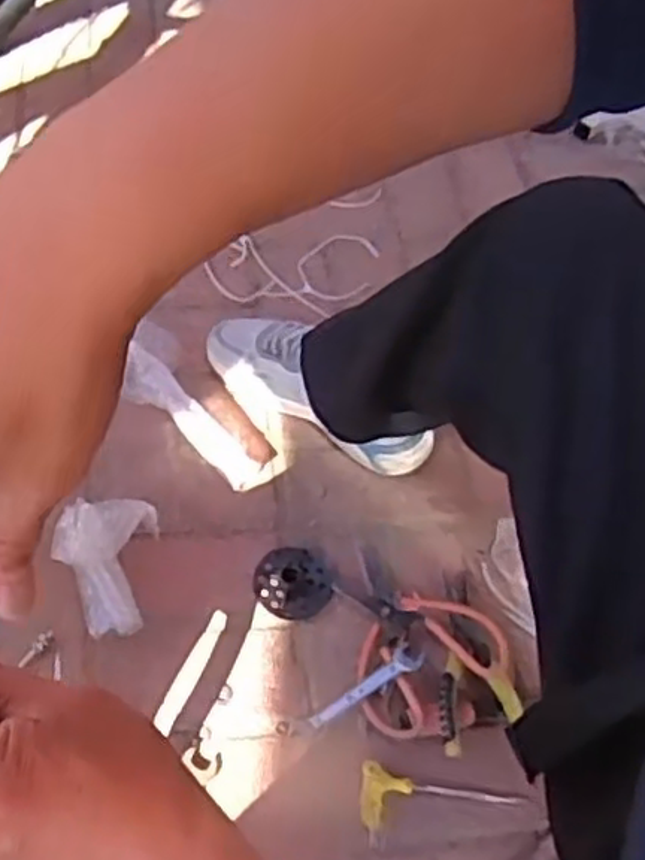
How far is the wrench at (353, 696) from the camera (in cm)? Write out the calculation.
Opposite edges: (301, 734), (414, 650)
Real size across the line of sight ≈ 13.1 cm
Size in the image = √((414 − 301)² + (734 − 650)²) = 141 px
Focal length ≈ 910 px
Depth = focal length × real size / size in the image = 910 × 13.1 / 141 = 84.5 cm
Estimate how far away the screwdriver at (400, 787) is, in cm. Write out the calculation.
Opposite edges: (361, 768), (529, 807)
Real size across the line of sight ≈ 15.3 cm
Size in the image = √((529 − 361)² + (807 − 768)²) = 172 px
Depth = focal length × real size / size in the image = 910 × 15.3 / 172 = 80.9 cm
